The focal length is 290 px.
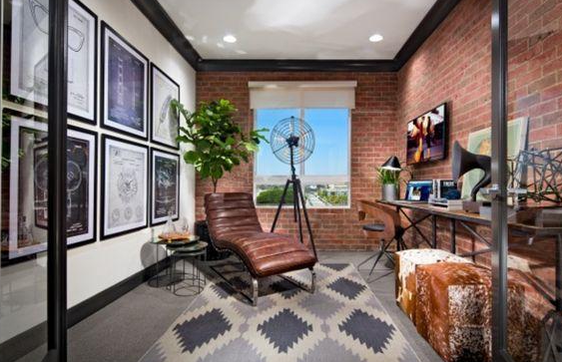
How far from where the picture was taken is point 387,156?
425 centimetres

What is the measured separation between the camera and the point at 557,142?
3.33 feet

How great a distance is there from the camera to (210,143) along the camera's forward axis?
139 inches

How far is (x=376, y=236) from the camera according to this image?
3.14 m

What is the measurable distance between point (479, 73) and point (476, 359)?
2.14 m

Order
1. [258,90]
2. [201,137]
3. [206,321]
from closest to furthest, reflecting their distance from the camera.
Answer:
[206,321], [201,137], [258,90]

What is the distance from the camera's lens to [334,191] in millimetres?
4334

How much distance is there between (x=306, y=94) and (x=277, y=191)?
59.0 inches

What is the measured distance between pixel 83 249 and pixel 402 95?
4.02 m

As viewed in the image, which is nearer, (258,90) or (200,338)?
(200,338)

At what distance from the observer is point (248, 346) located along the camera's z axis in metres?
1.76

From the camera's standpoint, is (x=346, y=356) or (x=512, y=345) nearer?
(x=512, y=345)

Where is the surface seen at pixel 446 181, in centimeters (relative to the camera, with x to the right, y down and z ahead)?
(153, 1, 267)

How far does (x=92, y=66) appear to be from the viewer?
220 centimetres

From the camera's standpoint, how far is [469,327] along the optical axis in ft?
4.97

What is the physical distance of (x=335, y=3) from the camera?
2.83 metres

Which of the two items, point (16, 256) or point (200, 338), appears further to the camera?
point (200, 338)

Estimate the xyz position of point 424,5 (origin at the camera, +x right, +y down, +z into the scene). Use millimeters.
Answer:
(1419, -1733, 2853)

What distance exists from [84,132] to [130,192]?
72 cm

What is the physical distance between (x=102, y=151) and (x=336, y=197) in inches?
120

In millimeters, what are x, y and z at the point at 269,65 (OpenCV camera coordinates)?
(-169, -1655, 4163)

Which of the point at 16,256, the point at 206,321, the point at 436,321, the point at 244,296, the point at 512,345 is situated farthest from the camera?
the point at 244,296

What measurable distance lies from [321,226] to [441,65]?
2504mm
